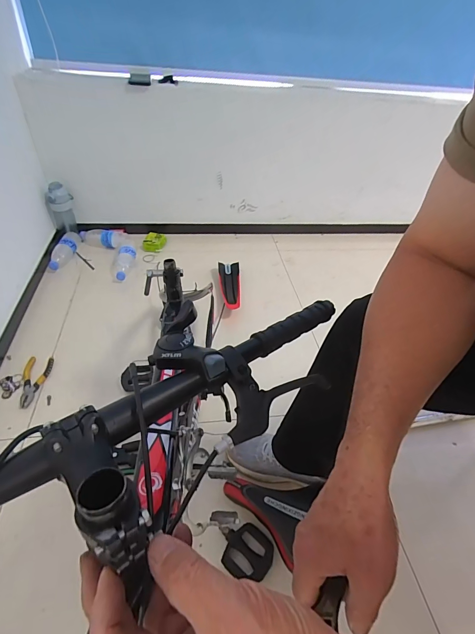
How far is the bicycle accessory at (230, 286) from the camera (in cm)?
122.7
